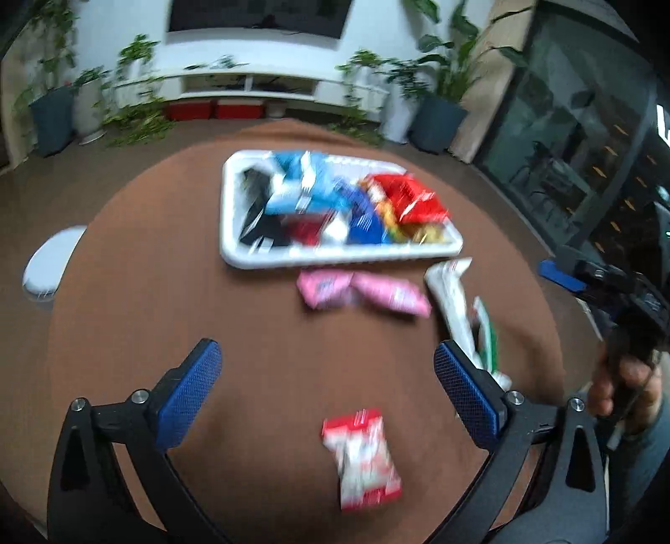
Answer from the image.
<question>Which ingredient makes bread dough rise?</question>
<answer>Yeast</answer>
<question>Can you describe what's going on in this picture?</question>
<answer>A gripper with two open jaws is over a round brown table, where a white tray holds a pile of colourful snack packets. A few more packets lie loose on the table, and a person's hand is holding a black device on the right. Potted plants and a low white cabinet stand in the background.</answer>
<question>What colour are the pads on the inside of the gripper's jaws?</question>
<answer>Blue</answer>
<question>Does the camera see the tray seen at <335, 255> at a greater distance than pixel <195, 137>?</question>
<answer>No.</answer>
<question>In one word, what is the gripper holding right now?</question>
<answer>Nothing</answer>
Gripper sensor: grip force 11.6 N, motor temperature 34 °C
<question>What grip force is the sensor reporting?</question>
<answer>The grip force is 11.6 N.</answer>
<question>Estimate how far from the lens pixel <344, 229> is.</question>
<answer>31 cm.</answer>
